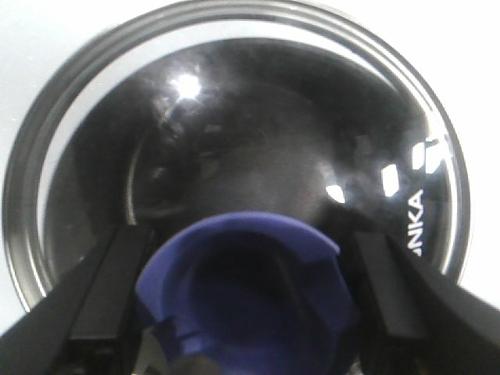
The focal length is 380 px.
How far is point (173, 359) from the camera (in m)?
0.088
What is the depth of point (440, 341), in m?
0.076
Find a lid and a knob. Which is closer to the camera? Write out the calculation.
Lid: pixel (234, 141), depth ≈ 21.9 cm
Knob: pixel (243, 265), depth ≈ 9.8 cm
Depths: 9.8 < 21.9
Closer: knob
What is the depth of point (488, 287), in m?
0.261
